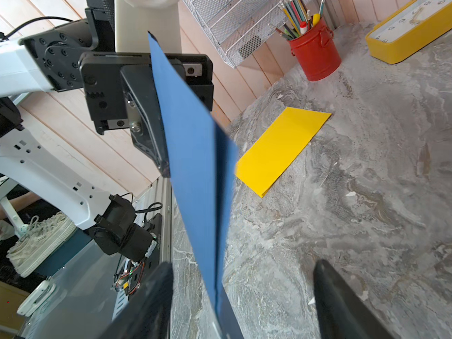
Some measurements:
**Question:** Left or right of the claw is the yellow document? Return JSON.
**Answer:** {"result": "right"}

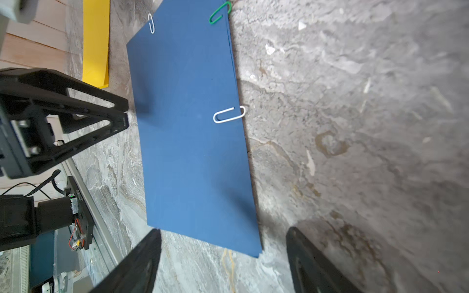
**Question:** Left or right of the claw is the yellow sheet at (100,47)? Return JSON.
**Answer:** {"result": "left"}

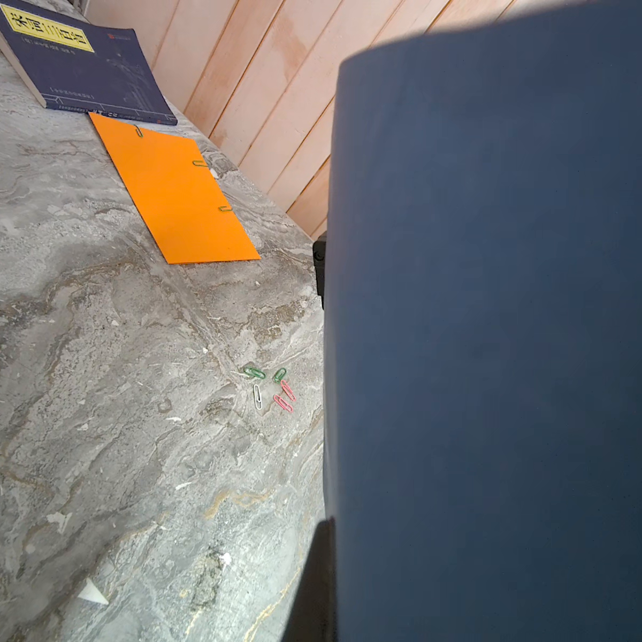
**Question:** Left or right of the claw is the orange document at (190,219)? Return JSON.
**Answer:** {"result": "left"}

